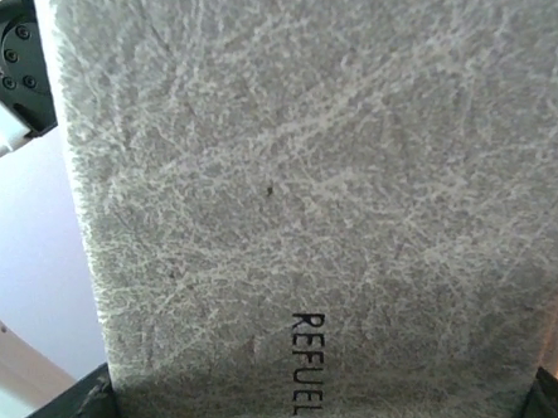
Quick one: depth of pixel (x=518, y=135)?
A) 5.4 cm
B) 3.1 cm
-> A
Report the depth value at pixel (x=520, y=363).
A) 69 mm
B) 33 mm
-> A
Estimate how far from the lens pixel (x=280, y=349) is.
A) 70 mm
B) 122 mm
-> A
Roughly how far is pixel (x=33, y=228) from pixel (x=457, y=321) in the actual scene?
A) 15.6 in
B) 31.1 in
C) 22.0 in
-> B
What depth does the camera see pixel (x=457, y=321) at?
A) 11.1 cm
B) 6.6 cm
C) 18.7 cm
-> B
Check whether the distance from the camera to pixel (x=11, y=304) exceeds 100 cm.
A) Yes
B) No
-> B
